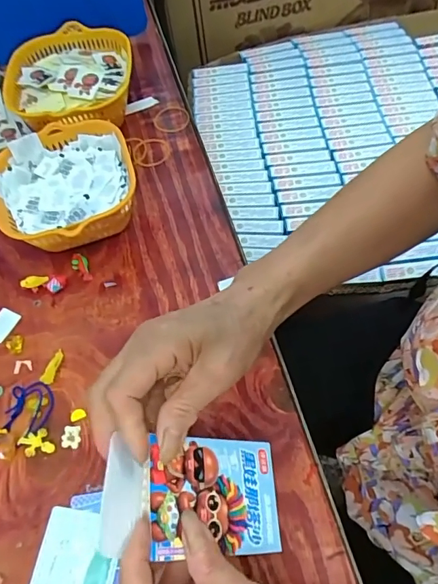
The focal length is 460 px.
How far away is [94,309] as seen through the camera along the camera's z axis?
45.2 cm

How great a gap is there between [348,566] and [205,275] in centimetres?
27.2

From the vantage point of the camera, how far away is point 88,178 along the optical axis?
47.9 centimetres

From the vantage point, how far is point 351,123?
0.681 metres

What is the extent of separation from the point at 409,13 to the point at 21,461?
36.82 inches

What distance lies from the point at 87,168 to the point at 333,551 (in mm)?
418

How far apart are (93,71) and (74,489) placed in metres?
0.449

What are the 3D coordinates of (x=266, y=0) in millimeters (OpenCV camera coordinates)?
(78, -477, 742)

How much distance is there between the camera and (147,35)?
628 millimetres

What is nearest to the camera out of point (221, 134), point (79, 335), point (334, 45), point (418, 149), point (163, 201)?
point (418, 149)

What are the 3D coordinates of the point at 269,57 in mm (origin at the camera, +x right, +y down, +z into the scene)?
(86, -396, 765)

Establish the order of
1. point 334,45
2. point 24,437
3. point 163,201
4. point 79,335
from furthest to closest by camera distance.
1. point 334,45
2. point 163,201
3. point 79,335
4. point 24,437

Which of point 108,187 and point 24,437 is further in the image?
point 108,187

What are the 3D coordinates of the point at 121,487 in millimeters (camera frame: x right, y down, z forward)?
(-56, 112, 265)

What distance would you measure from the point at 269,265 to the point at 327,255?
4.2 centimetres

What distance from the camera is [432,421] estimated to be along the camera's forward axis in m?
0.301

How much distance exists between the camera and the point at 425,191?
0.332 meters

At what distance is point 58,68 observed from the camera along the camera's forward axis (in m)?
0.544

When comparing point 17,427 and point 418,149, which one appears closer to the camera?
point 418,149

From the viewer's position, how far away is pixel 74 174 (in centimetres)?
48.3

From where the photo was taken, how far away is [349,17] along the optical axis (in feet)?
2.620

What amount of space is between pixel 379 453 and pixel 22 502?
11.60 inches

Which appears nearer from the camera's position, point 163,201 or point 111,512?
point 111,512
